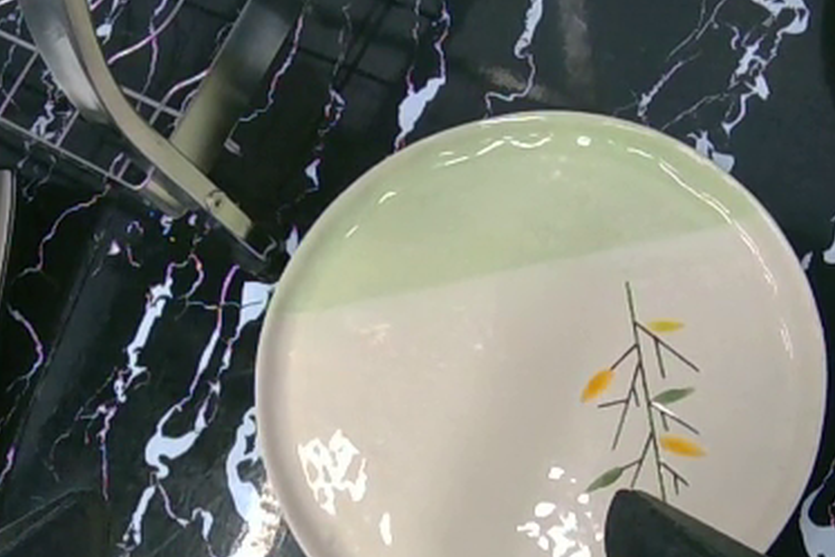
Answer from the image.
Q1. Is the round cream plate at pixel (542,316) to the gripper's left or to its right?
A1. Right

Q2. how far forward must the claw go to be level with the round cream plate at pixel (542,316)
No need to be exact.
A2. 159 mm

